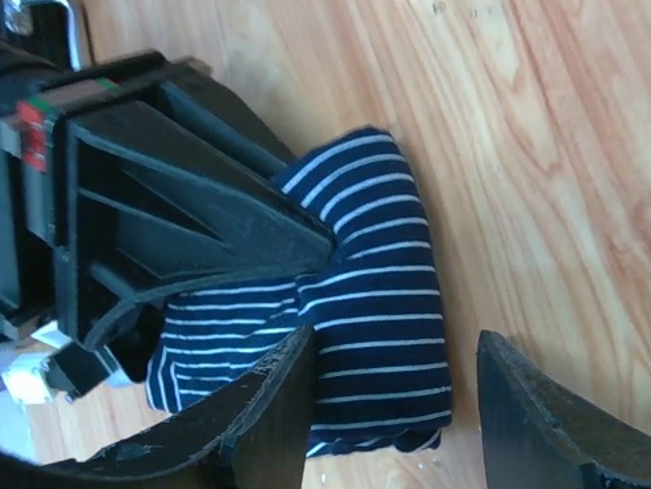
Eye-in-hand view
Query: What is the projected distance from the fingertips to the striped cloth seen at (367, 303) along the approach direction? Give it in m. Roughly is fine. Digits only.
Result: 0.01
